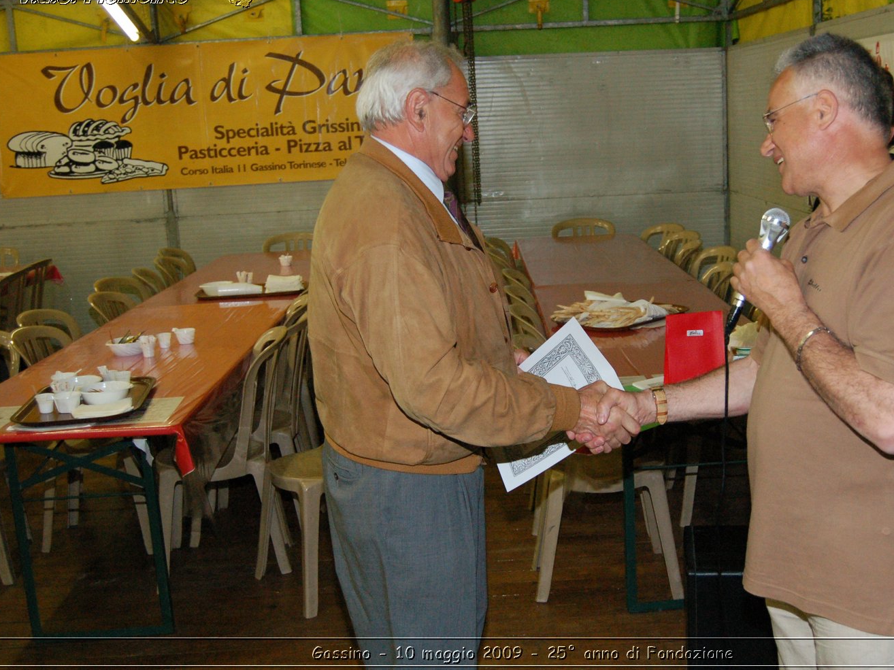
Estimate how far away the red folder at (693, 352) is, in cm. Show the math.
Opposite edges: (693, 312), (693, 378)
Physical size ≈ 19.8 cm
Size in the image = 378 − 312 = 66 px
Focal length ≈ 900 px
Depth = focal length × physical size / size in the image = 900 × 19.8 / 66 = 270.0 cm
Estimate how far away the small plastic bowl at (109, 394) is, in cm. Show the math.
Opposite edges: (81, 394), (130, 388)
Physical size ≈ 18.3 cm
Size in the image = √((130 − 81)² + (394 − 388)²) = 49 px
Depth = focal length × physical size / size in the image = 900 × 18.3 / 49 = 336.1 cm
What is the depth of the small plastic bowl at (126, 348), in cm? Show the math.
Opposite edges: (106, 346), (140, 344)
Physical size ≈ 16.1 cm
Size in the image = √((140 − 106)² + (346 − 344)²) = 34 px
Depth = focal length × physical size / size in the image = 900 × 16.1 / 34 = 426.2 cm
